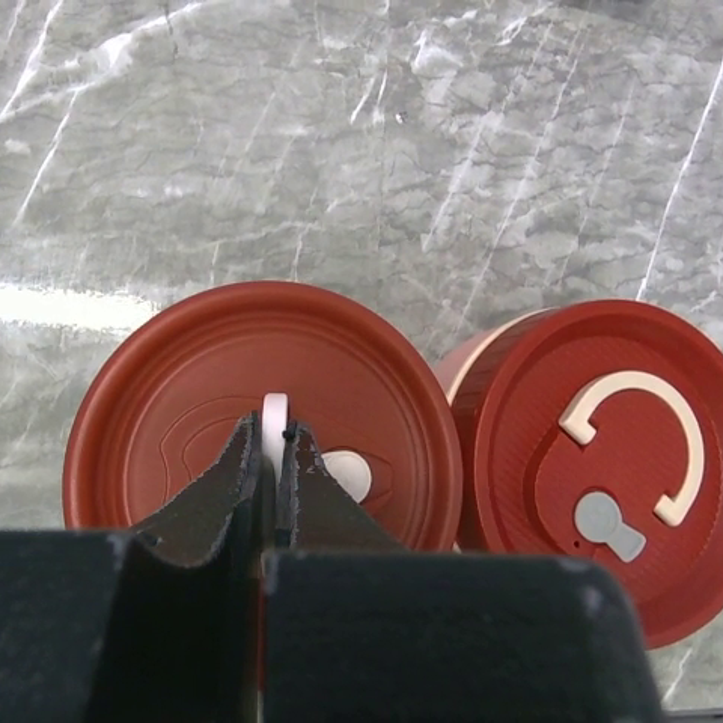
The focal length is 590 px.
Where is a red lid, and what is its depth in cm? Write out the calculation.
Location: (163, 405)
Endpoints: (85, 398), (452, 422)
Span in pixels = √((452 − 85)² + (422 − 398)²) = 368 px
Real span ≈ 10.2 cm
Distance from the camera = focal length × real span / span in pixels = 590 × 10.2 / 368 = 16.4 cm
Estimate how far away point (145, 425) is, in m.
0.164
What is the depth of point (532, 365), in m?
0.194
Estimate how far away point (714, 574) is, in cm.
19.6
